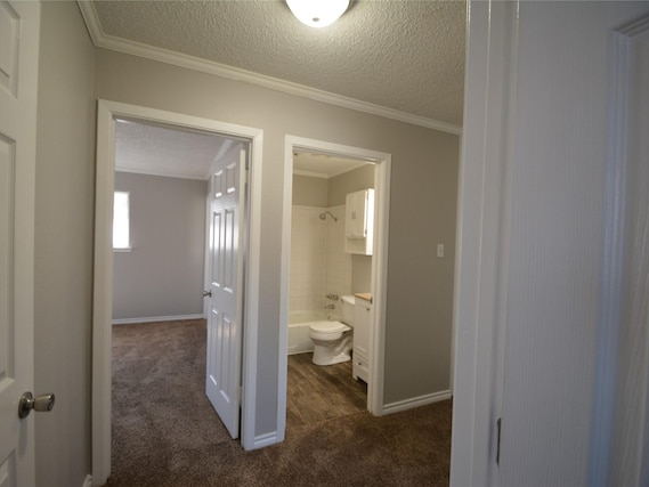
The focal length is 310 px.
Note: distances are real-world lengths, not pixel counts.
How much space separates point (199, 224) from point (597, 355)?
5.61m

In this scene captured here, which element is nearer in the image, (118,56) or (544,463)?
(544,463)

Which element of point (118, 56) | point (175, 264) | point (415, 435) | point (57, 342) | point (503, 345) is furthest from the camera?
point (175, 264)

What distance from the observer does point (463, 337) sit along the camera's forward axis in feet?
1.72

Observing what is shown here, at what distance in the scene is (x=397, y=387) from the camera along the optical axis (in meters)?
2.58

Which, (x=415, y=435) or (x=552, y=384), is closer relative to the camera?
(x=552, y=384)

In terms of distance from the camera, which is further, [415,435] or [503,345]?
[415,435]

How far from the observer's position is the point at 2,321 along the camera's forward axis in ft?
2.38

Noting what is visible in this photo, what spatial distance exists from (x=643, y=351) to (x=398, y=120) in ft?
8.05

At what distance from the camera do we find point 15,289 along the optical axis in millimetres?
765

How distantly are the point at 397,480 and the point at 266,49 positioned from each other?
2573mm

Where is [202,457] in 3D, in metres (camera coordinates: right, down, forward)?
(-0.76, 1.35, 1.96)

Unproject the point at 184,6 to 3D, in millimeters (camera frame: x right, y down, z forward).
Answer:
(-633, -1073, 1415)

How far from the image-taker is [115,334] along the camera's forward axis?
173 inches

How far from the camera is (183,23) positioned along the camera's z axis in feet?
5.00

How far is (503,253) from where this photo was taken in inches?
18.2

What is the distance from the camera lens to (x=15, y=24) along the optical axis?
753 millimetres

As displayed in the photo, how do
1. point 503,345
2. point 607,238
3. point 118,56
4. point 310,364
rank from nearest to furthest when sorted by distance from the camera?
point 607,238, point 503,345, point 118,56, point 310,364

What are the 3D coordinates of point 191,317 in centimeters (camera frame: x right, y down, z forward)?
(-229, 128, 538)

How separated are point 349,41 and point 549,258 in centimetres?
164

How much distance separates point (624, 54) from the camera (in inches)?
13.6

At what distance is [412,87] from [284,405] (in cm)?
233

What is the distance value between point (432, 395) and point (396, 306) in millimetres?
941
